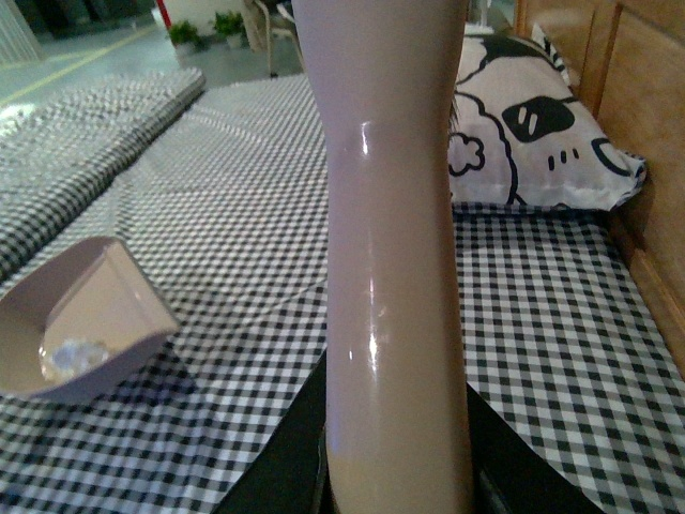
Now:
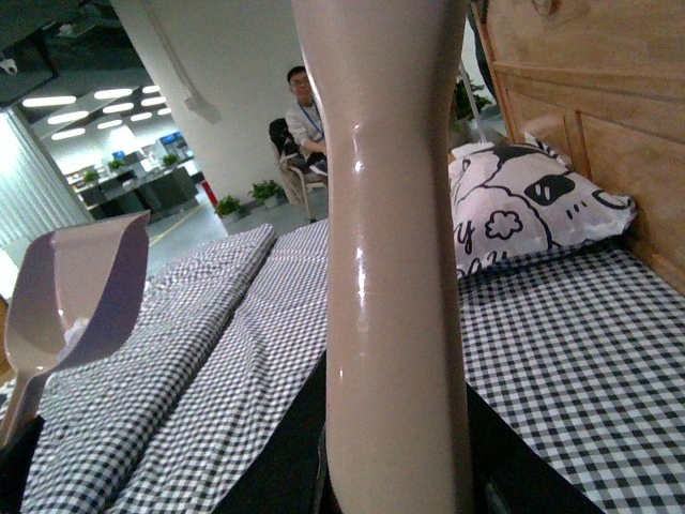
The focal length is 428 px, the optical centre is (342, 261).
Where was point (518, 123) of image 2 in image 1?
[531, 10]
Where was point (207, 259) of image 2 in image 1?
[105, 99]
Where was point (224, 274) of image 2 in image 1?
[117, 125]
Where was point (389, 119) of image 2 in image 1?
moved
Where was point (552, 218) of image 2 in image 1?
[527, 163]
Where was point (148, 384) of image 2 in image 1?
out of view
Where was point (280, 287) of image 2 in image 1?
[181, 159]
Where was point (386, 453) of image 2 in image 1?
moved
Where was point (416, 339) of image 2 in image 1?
moved
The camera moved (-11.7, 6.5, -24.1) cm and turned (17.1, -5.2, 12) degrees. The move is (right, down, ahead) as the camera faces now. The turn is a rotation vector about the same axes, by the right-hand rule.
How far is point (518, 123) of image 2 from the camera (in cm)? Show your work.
Match in image 1: (531, 10)
Lens distortion: small
Without the rotation = (531, 10) rotated by (-17.1, 5.2, -12) degrees = (512, 120)
Disparity in x = 512 - 518 = -6 px, too small to triangulate
Depth ~ 131.8 cm
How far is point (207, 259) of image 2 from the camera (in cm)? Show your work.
Match in image 1: (105, 99)
Lens distortion: small
Without the rotation = (105, 99) rotated by (-17.1, 5.2, -12) degrees = (150, 280)
Disparity in x = 150 - 207 = -57 px
Pixels from centre = 150 - 342 = -192 px
Depth = (focal length * move right - pixels from centre * move ahead) / disparity = (428 * (-11.7) - (-192) * (-24.1)) / (-57) = (-5007.6 - 4627.2) / (-57) = -9634.8 / (-57) = 169.0 cm
